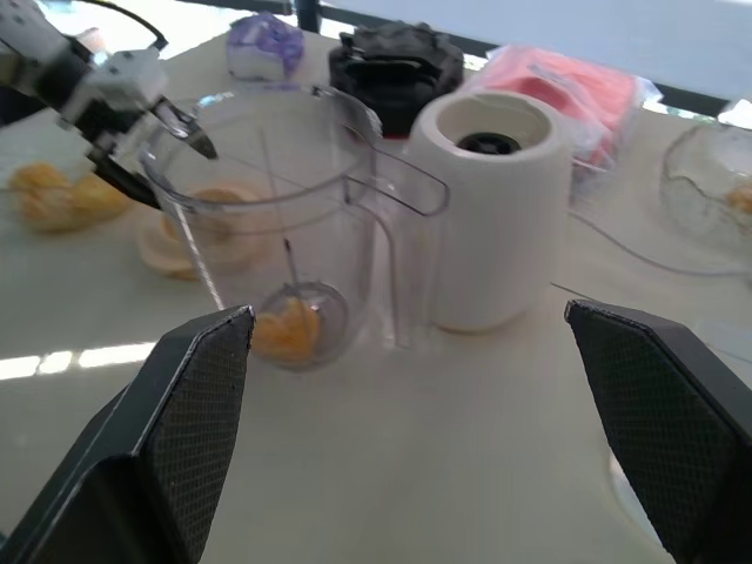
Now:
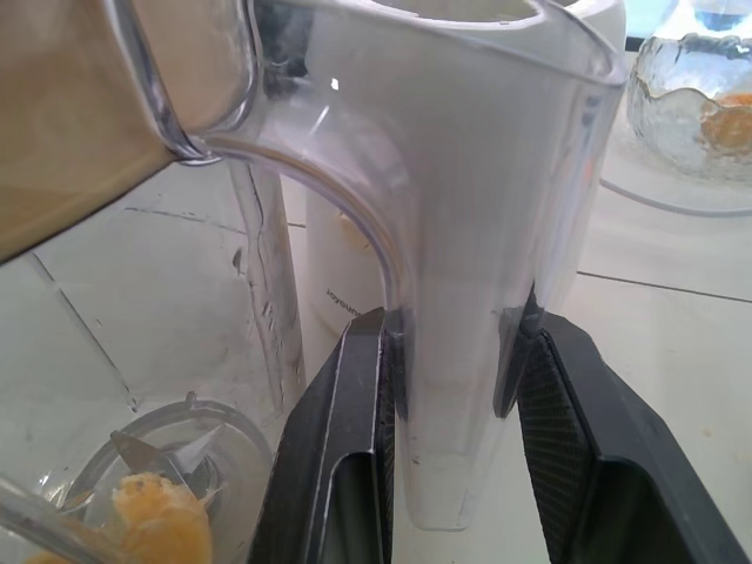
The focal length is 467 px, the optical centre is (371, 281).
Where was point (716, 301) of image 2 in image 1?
hidden
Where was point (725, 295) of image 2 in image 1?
hidden
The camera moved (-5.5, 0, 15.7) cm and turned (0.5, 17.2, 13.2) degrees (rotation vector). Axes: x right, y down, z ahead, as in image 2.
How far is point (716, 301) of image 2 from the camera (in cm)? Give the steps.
In image 1: hidden, so can't triangulate
Estimated depth: about 23.9 cm
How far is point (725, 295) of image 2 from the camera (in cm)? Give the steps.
In image 1: hidden, so can't triangulate
Estimated depth: about 24.2 cm
